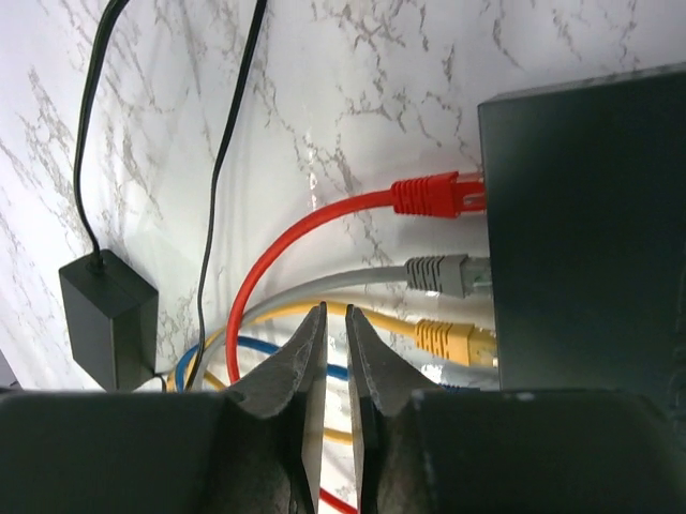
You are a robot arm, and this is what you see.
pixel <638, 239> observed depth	99 mm
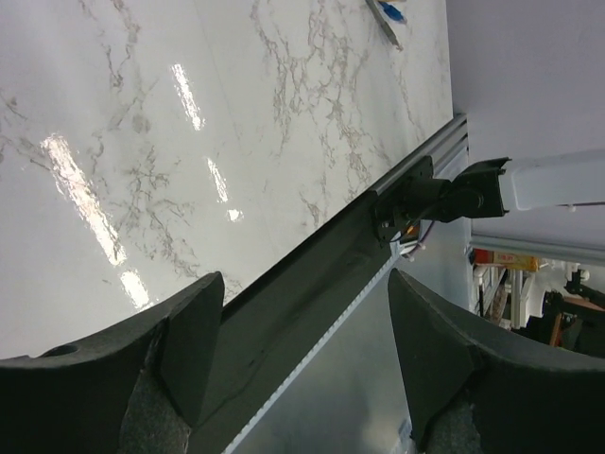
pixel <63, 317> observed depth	236 mm
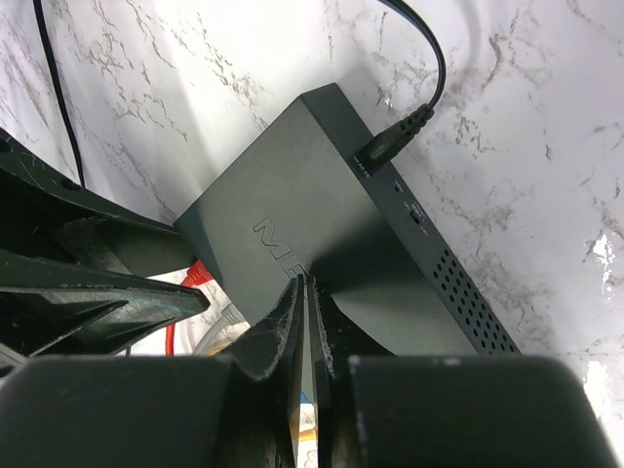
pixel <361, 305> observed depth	143 mm
